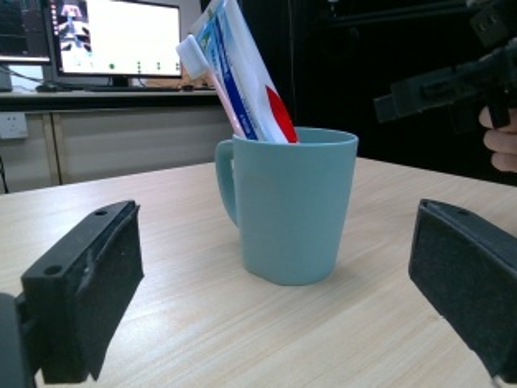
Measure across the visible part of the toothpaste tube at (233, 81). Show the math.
Actual span ≈ 3.6 cm
Endpoints: (216, 89), (264, 67)
Span in pixels = sqrt((264 - 216)^2 + (89 - 67)^2) = 53 px
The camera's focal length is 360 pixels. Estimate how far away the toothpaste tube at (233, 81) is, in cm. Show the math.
Distance = focal length * actual span / span in pixels = 360 * 3.6 / 53 = 24.5 cm
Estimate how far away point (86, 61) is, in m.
1.59
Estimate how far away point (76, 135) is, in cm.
135.9
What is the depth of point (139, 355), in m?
0.18
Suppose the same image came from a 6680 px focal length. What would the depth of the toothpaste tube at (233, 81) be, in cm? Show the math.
Distance = focal length * actual span / span in pixels = 6680 * 3.6 / 53 = 453.7 cm
